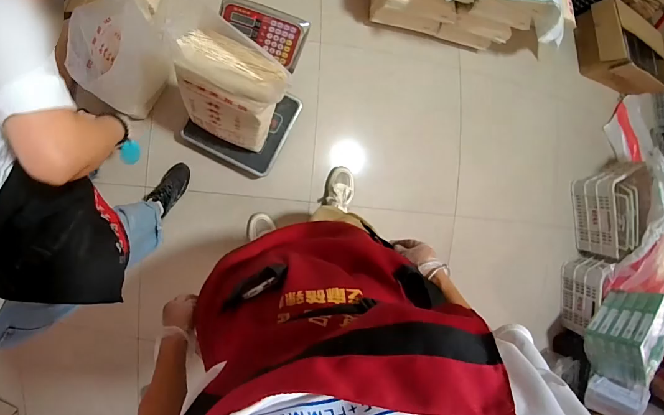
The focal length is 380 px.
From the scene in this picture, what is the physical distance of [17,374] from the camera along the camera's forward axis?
1165 mm

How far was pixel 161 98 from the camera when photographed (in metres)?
1.258

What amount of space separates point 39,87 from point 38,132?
64 millimetres

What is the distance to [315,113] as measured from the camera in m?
1.361

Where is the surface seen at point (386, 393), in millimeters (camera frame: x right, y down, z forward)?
(35, 101, 193)

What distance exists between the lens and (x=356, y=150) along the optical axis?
1.391m

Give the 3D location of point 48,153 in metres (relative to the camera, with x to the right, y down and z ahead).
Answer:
(-0.314, -0.063, 0.343)

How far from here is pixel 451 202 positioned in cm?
150.7

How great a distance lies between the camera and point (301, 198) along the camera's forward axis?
1365 millimetres

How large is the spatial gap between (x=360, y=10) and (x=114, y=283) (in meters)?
1.318

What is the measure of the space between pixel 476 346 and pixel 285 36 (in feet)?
2.955

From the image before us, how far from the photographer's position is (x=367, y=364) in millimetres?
215

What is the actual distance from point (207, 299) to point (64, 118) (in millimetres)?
334

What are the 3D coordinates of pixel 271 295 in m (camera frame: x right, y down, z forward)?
(-0.076, 0.114, 0.484)

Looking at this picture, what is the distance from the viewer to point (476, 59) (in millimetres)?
1545

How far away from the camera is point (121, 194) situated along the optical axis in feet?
4.019
